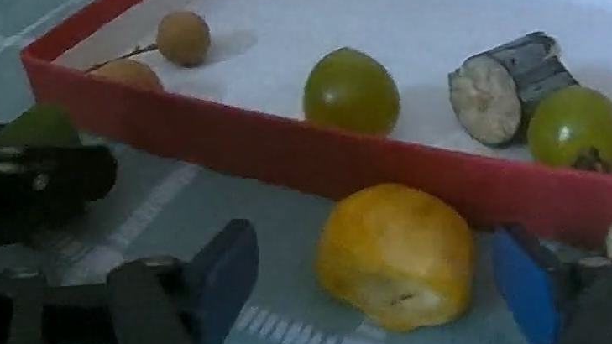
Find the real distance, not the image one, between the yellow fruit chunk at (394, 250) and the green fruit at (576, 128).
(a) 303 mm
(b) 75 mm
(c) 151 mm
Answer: b
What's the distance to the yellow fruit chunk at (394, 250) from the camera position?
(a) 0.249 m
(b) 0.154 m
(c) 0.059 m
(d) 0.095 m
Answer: b
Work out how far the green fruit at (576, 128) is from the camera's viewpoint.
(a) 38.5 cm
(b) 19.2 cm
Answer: b
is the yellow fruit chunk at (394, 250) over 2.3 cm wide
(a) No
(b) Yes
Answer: b
